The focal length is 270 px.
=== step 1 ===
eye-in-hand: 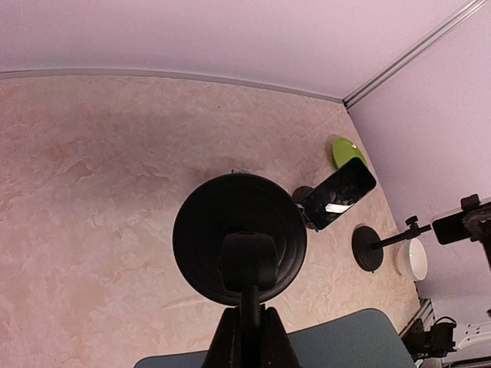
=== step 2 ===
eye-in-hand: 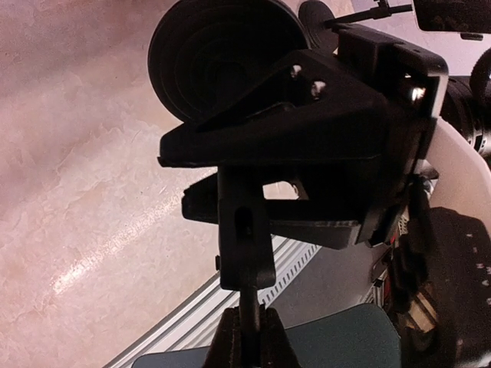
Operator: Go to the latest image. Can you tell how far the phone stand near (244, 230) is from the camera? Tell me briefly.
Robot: I'd estimate 0.086 m.
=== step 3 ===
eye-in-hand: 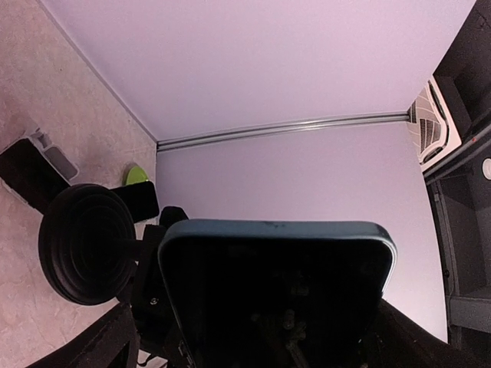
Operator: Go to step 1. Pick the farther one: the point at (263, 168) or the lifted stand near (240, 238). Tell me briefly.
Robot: The more distant is the point at (263, 168).
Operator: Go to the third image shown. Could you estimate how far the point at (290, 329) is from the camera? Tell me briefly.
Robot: That's 0.082 m.
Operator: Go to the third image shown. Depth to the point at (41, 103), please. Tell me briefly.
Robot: It's roughly 0.347 m from the lens.
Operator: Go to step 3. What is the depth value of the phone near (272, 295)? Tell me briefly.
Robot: I'd say 0.076 m.
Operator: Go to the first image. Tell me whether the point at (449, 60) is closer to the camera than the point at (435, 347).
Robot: no
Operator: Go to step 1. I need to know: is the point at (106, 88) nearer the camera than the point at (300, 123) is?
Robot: yes
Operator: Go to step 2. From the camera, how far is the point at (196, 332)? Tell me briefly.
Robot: It's about 0.346 m away.
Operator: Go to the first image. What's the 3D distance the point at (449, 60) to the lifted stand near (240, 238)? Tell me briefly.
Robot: Best guess: 0.870 m.
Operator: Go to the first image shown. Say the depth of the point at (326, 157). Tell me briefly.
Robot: Estimated at 0.660 m.
